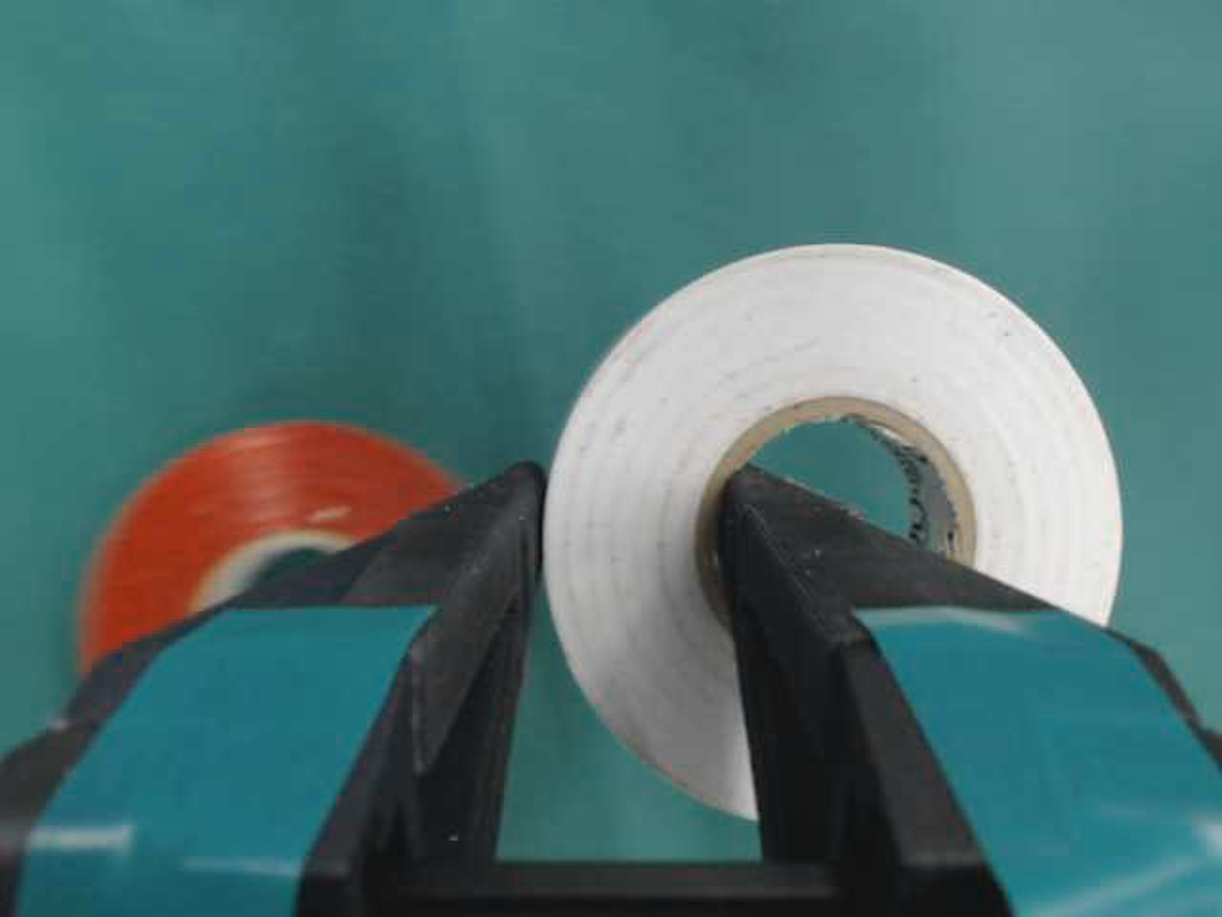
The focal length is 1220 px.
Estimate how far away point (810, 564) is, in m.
0.12
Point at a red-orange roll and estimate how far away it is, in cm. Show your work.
Pixel: (256, 495)
Opposite edges: (85, 584), (389, 441)
Size in the image = sqrt((389 - 85)**2 + (584 - 441)**2) = 336 px
Actual size ~ 5.8 cm
Depth = focal length * actual size / size in the image = 1220 * 5.8 / 336 = 21.1 cm
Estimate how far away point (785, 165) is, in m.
0.24
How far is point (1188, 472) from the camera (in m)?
0.24
